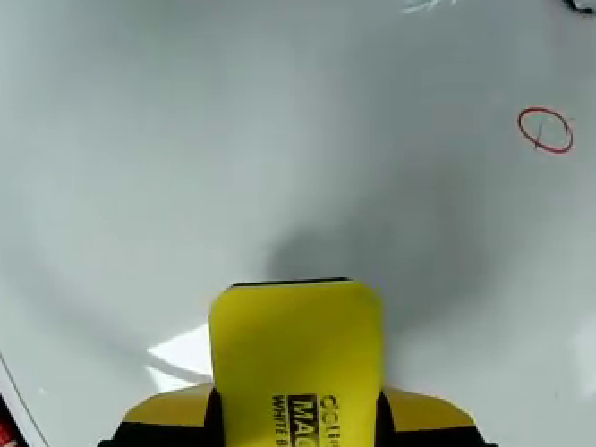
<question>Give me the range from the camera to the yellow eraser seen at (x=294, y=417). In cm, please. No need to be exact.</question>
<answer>9 centimetres, roughly.</answer>
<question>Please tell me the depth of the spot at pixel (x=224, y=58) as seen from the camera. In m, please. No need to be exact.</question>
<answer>0.17 metres from the camera.</answer>
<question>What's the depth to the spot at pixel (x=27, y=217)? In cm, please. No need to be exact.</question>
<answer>17 centimetres.</answer>
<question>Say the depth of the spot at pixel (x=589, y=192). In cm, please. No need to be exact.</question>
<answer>The camera is 17 centimetres from the spot at pixel (x=589, y=192).</answer>
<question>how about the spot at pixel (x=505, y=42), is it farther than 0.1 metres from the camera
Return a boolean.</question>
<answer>True</answer>
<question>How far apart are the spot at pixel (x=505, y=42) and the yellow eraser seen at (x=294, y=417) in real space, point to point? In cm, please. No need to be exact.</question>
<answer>~21 centimetres</answer>
